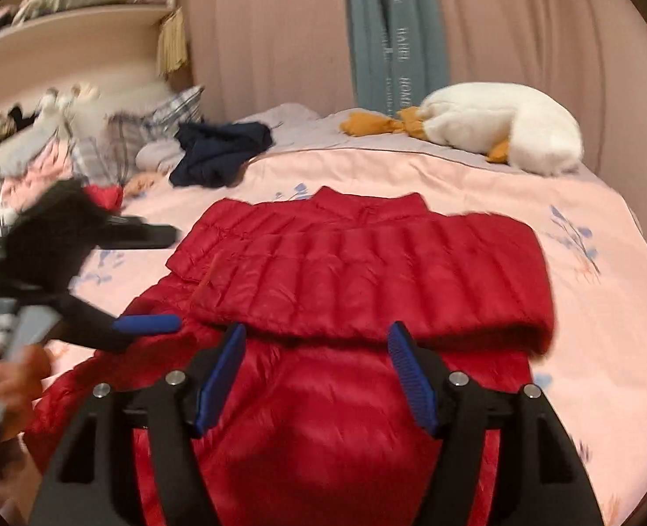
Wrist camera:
Need the closer of the checked pillow at (140, 126) and the surface at (251, 441) to the camera.

Between the checked pillow at (140, 126) and the surface at (251, 441), the one closer to the camera is the surface at (251, 441).

Guess how far the dark blue garment at (219, 152) is from the lens.

The z-distance from the camera to the dark blue garment at (219, 152) is 65.1 cm.

The surface at (320, 32) is it farther from camera than the white stuffed goose at (509, 126)? True or false?

true

What's the camera's distance to the surface at (457, 139)?

The surface at (457, 139) appears at a camera distance of 60.8 cm.

how far the white stuffed goose at (509, 126) from the checked pillow at (140, 126)

Straight-line distance, the white stuffed goose at (509, 126) to the checked pillow at (140, 126): 132.4 cm.

